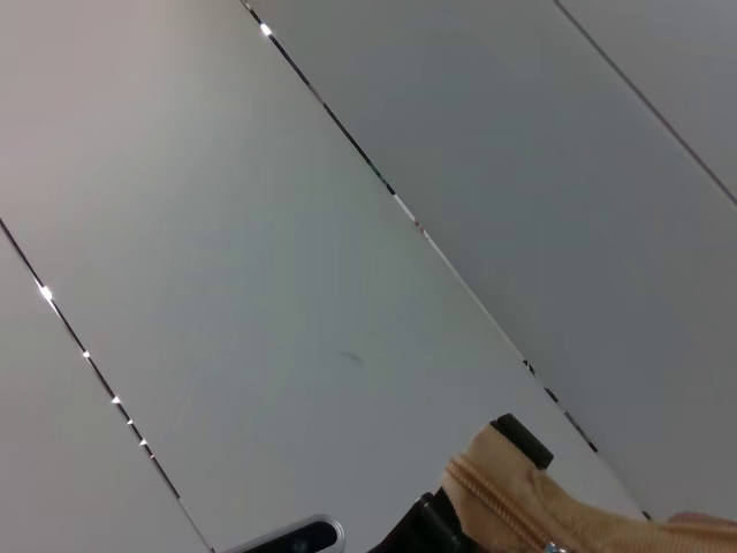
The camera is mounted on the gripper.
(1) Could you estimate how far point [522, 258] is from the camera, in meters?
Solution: Approximately 0.732 m.
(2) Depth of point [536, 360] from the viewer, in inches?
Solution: 32.5 in, roughly.
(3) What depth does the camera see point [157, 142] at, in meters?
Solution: 0.892 m.
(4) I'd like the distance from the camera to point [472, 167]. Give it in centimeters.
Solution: Its depth is about 71.7 cm.
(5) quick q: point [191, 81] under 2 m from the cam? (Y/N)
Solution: Y
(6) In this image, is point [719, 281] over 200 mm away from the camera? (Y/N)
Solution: Y
